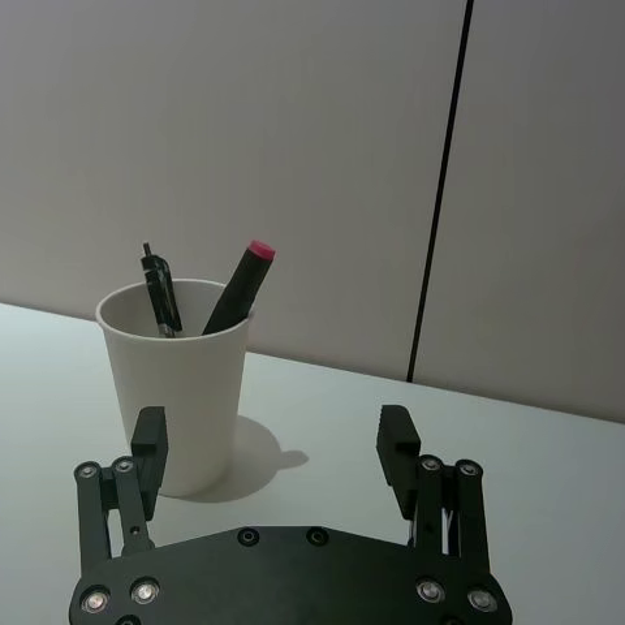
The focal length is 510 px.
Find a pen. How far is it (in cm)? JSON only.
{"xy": [231, 311], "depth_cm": 28.1}
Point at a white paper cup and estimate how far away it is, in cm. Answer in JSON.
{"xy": [190, 376], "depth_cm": 26.5}
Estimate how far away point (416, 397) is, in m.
0.42
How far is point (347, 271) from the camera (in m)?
0.43
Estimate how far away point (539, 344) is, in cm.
39.4
